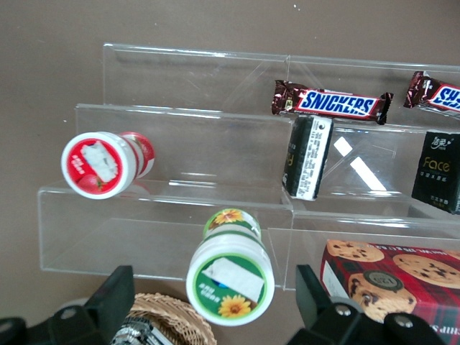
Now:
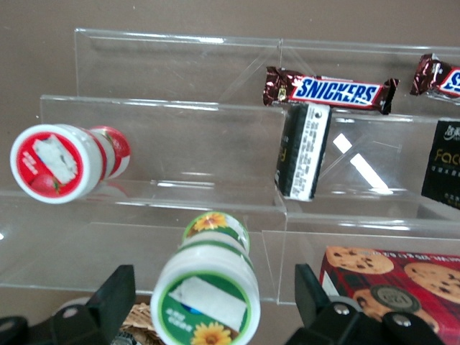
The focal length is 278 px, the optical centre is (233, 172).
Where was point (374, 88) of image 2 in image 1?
[371, 101]
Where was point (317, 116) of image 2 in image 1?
[321, 127]
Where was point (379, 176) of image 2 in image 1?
[375, 180]
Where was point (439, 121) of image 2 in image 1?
[427, 132]
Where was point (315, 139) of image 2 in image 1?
[319, 147]
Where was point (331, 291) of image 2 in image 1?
[331, 277]
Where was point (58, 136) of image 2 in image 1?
[103, 142]
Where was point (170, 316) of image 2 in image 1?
[202, 289]
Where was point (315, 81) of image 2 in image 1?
[319, 94]
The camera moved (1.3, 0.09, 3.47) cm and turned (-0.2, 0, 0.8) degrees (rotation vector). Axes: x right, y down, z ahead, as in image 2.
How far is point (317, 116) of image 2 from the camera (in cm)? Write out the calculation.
Same point in image 1: (321, 127)
Lens distortion: small
Without the rotation = (321, 127) rotated by (0.2, 0, -0.8) degrees = (320, 125)
Disparity in y = 125 - 116 = 9 px, too small to triangulate
Depth ≈ 20.6 cm
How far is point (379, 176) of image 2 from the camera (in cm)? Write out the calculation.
Same point in image 1: (375, 180)
Lens distortion: small
Without the rotation = (375, 180) rotated by (0.2, 0, -0.8) degrees = (375, 177)
Disparity in x = 375 - 379 = -4 px, too small to triangulate
Depth ≈ 34.2 cm
